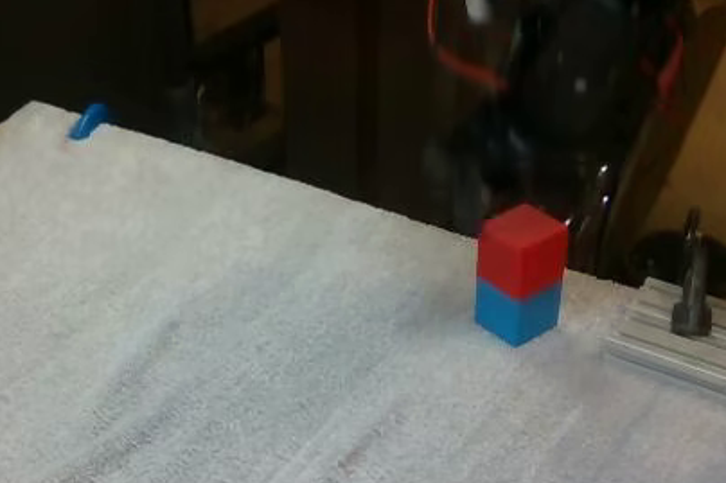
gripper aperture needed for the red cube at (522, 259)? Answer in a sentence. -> It measures about 5.6 centimetres.
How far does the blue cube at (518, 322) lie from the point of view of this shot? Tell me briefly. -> Estimated at 70.6 centimetres.
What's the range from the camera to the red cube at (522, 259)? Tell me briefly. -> Estimated at 66.3 centimetres.
